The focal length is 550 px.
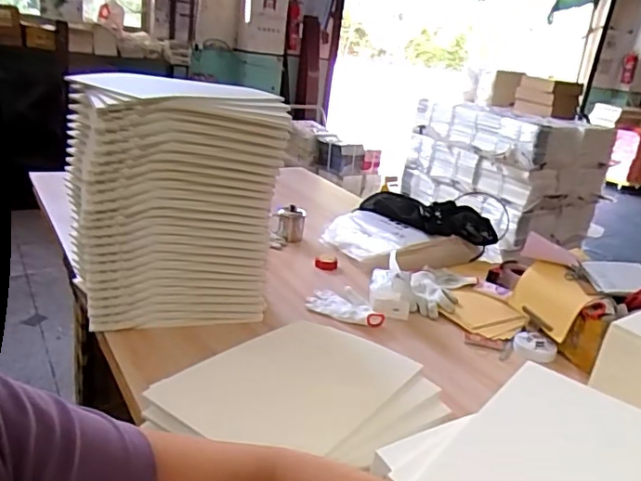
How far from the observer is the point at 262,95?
122.6 cm

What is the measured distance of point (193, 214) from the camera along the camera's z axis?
1170 mm

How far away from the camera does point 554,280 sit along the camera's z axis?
54.40 inches

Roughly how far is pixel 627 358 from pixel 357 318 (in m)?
0.59

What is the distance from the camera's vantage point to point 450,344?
53.92 inches

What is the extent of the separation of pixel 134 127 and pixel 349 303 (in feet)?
2.30

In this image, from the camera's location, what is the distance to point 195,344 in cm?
123.2

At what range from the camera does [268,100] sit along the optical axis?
1182mm

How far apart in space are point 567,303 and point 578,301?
2.5cm

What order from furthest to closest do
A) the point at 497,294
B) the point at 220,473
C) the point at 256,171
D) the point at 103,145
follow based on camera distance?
1. the point at 497,294
2. the point at 256,171
3. the point at 103,145
4. the point at 220,473

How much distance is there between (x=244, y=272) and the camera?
50.76 inches

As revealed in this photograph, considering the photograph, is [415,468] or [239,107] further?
[239,107]

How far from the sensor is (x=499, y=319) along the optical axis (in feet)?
4.85

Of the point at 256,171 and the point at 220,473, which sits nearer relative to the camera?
the point at 220,473

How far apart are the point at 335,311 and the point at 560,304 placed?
21.79 inches

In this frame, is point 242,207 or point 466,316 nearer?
point 242,207

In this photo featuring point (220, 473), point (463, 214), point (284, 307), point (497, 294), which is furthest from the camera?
point (463, 214)

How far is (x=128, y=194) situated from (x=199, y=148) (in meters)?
0.17

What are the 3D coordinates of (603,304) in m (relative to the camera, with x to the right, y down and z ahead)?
(0.658, 0.148, 1.282)

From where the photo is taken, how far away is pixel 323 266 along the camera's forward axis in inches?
66.72

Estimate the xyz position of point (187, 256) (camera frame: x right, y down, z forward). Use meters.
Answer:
(-0.292, 0.036, 1.205)

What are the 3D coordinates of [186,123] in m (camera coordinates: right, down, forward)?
(-0.259, -0.226, 1.061)

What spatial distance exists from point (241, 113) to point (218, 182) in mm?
151
